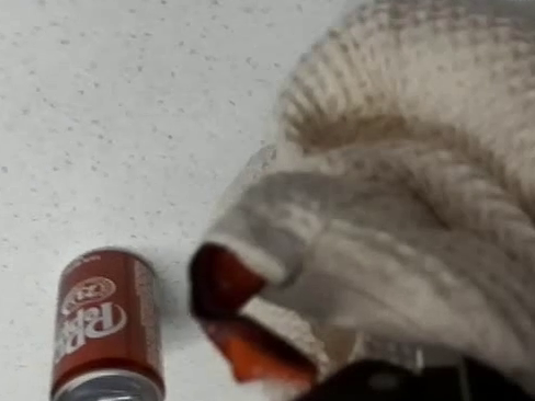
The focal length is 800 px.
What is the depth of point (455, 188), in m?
0.140
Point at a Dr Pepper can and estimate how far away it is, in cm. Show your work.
Position in the image: (106, 344)
Edges: (54, 346), (160, 346)
Span in the image = 160 - 54 = 106 px
Real span: about 5.3 cm
Depth = focal length * real span / span in the image = 800 * 5.3 / 106 = 40.0 cm
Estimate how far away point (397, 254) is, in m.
0.131
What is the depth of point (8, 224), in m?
0.447
